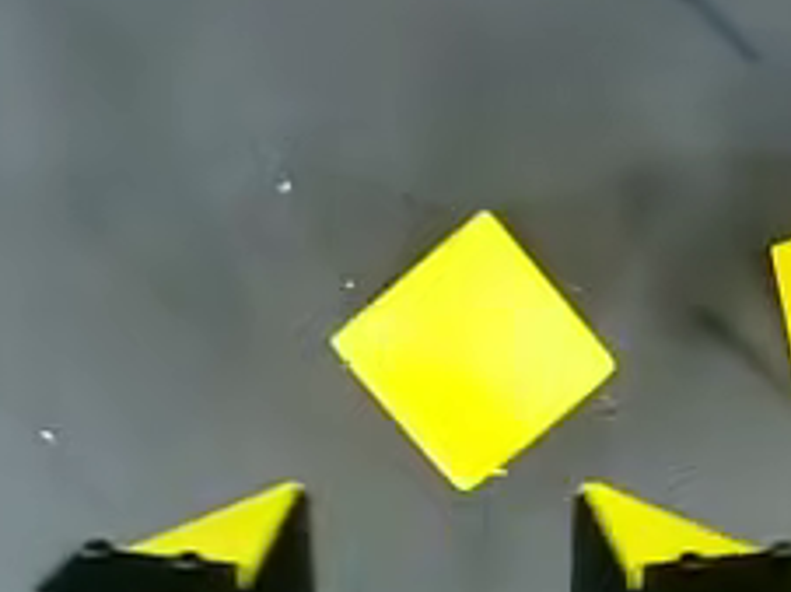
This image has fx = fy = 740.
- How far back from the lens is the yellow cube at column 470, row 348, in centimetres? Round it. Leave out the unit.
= 10
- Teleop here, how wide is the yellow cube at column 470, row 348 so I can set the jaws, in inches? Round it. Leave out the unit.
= 1
